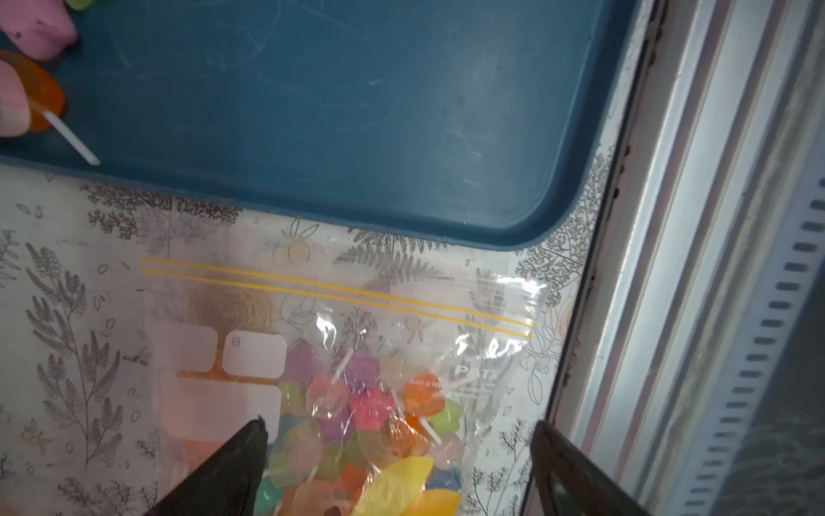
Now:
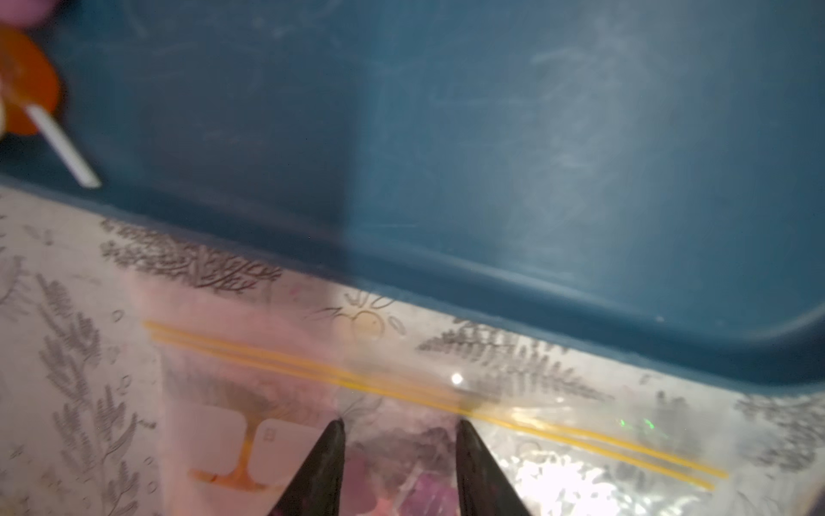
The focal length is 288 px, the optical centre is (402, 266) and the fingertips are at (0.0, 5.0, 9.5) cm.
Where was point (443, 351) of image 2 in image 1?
[350, 261]
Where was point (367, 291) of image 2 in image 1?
[295, 225]
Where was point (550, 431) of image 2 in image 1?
[421, 309]
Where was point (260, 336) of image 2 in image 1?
[223, 268]
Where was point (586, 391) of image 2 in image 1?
[438, 277]
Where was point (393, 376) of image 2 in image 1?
[319, 284]
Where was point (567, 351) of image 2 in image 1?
[423, 250]
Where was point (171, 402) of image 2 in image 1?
[160, 324]
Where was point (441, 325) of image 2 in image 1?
[346, 244]
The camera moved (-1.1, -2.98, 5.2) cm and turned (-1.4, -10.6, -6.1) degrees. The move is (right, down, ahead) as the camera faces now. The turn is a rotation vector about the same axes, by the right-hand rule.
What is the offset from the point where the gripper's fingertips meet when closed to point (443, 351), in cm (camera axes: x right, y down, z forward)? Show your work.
Same point in image 1: (350, 261)
Lens distortion: small
Without the rotation = (350, 261) rotated by (1.4, 10.6, 6.1) degrees = (405, 251)
Disparity in y = 251 - 351 = -100 px
Pixels from centre = 251 - 266 = -15 px
Depth = (focal length · move down - pixels from centre · move ahead) / disparity = (288 · (-2.98) - (-15) · 5.2) / (-100) = (-858.24 - (-78)) / (-100) = -780.24 / (-100) = 7.8 cm
Right of the camera = (x - centre x) · depth / focal length = (443 - 402) · 7.8 / 288 = 1.1 cm
Down from the camera = (y - centre y) · depth / focal length = (351 - 266) · 7.8 / 288 = 2.3 cm
From the fingertips = (right, down, depth) - fingertips = (1.1, 2.3, 7.8) - (0.0, 5.0, 9.5) = (1.1, -2.7, -1.7) cm
Between the fingers? no
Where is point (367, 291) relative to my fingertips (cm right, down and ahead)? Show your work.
Same point in image 1: (295, 225)
Lens distortion: small
Without the rotation = (295, 225) rotated by (1.4, 10.6, 6.1) degrees = (357, 212)
Disparity in y = 212 - 291 = -79 px
Pixels from centre = 212 - 266 = -54 px
Depth = (focal length · move down - pixels from centre · move ahead) / disparity = (288 · (-2.98) - (-54) · 5.2) / (-79) = (-858.24 - (-280.8)) / (-79) = -577.44 / (-79) = 7.3 cm
Right of the camera = (x - centre x) · depth / focal length = (367 - 402) · 7.3 / 288 = -0.9 cm
Down from the camera = (y - centre y) · depth / focal length = (291 - 266) · 7.3 / 288 = 0.6 cm
From the fingertips = (right, down, depth) - fingertips = (-0.9, 0.6, 7.3) - (0.0, 5.0, 9.5) = (-0.9, -4.4, -2.2) cm
Between the fingers? no
